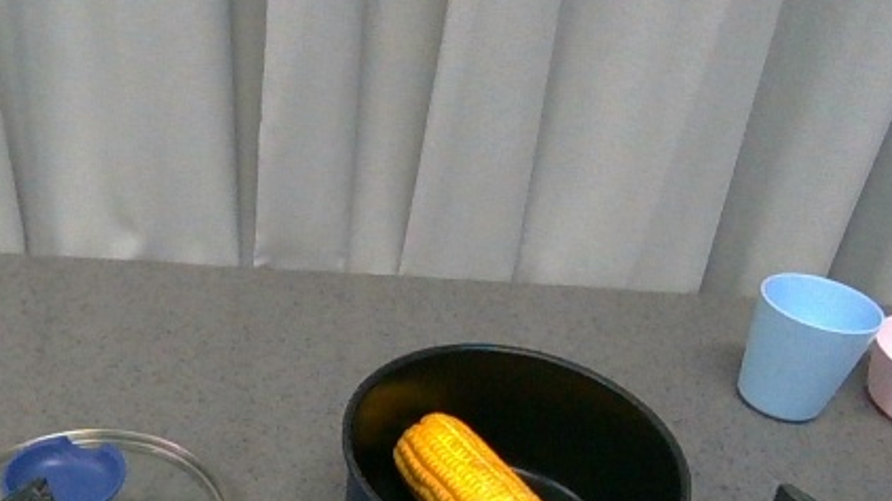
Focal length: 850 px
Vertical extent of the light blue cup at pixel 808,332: 0.079 metres
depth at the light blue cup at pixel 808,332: 0.550 metres
